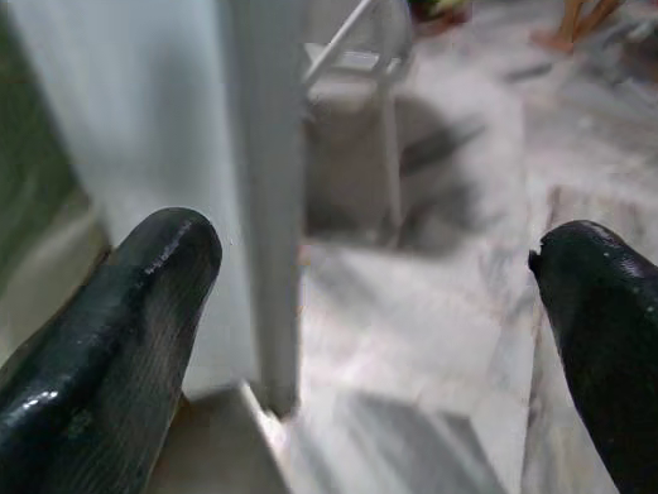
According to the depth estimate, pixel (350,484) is 0.796 m from the camera.
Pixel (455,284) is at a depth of 1.028 m.
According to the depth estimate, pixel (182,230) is 0.091 m from the camera.
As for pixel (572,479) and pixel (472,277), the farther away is pixel (472,277).
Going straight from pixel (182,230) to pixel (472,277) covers 1.006 m.
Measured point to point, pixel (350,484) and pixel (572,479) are 0.358 m apart.
